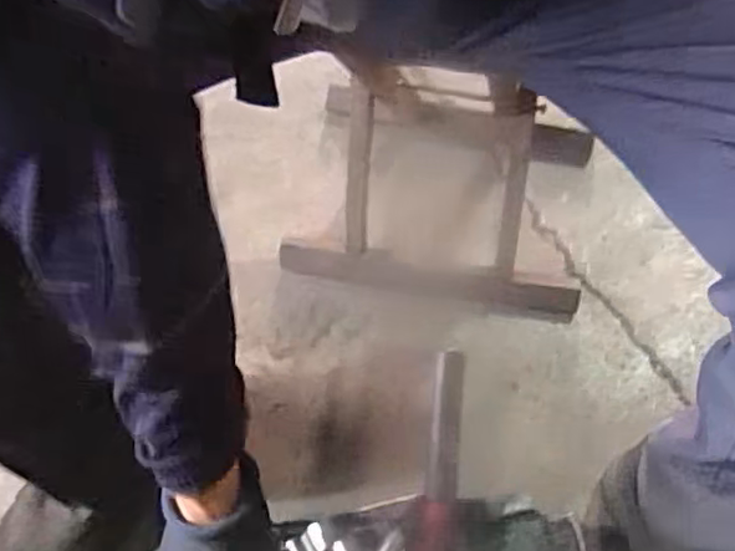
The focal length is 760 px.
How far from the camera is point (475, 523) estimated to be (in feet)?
2.126

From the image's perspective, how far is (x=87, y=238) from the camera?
38.5 centimetres

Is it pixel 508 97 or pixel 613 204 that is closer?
pixel 508 97

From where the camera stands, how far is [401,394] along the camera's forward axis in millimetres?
752

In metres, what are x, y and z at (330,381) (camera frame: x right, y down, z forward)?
(-0.036, 0.109, 0.769)

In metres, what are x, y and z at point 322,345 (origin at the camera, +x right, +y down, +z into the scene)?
(-0.044, 0.074, 0.792)

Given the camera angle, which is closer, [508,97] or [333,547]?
[333,547]

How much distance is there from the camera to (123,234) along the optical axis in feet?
1.253

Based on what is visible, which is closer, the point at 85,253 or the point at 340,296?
the point at 85,253

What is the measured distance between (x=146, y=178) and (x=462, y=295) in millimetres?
481

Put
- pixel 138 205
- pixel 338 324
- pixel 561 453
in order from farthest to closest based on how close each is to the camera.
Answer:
pixel 338 324, pixel 561 453, pixel 138 205

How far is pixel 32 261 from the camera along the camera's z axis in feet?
1.314

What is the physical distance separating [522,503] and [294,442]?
0.243 meters

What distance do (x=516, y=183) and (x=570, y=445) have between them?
0.269 m

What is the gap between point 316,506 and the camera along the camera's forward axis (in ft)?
2.187

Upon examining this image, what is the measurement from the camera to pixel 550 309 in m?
0.798

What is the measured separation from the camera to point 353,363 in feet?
2.516

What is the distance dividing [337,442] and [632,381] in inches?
12.13

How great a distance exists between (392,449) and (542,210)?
0.344 meters

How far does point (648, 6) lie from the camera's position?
1.258 ft

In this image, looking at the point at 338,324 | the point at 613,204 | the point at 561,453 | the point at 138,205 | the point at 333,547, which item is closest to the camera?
the point at 138,205

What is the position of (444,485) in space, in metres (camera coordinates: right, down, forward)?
(0.068, 0.186, 0.648)

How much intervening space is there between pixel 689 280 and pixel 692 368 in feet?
0.365
